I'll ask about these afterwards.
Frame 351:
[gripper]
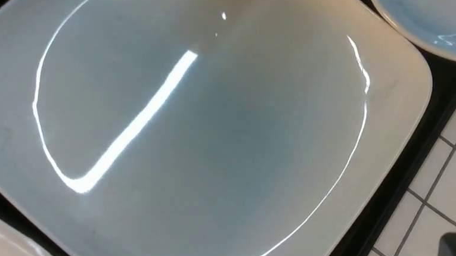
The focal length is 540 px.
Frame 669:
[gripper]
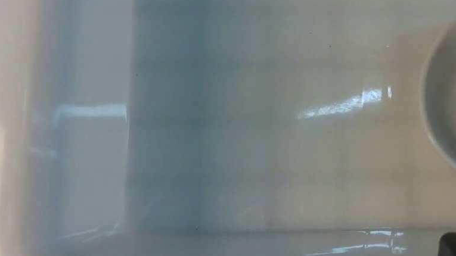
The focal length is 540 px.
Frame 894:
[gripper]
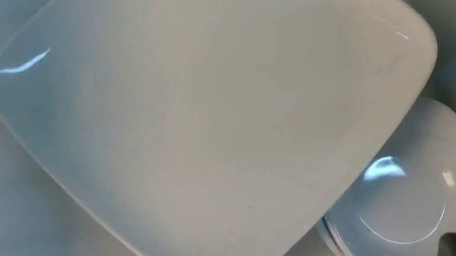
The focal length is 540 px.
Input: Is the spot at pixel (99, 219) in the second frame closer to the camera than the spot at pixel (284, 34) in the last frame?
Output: yep
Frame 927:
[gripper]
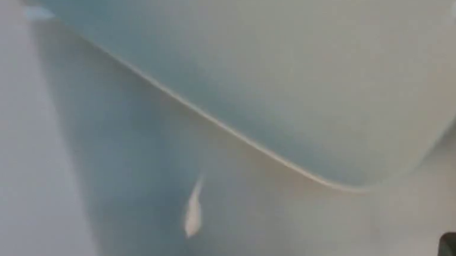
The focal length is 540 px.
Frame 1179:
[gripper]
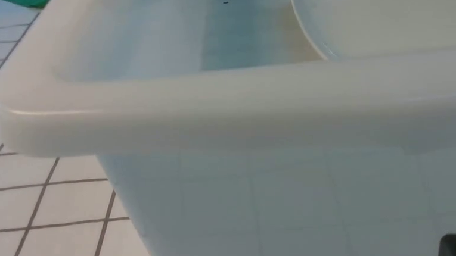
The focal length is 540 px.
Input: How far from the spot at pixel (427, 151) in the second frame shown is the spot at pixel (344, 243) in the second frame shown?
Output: 0.087 m
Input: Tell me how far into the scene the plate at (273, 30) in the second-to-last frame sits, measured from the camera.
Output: 0.255 m
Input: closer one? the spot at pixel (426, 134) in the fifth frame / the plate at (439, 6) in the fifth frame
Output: the spot at pixel (426, 134) in the fifth frame
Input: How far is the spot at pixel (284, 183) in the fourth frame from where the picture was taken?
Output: 0.264 m
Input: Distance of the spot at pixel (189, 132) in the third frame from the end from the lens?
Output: 0.393 m
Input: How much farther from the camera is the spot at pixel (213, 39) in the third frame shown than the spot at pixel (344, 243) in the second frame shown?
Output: 0.063 m
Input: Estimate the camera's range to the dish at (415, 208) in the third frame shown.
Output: 0.387 m
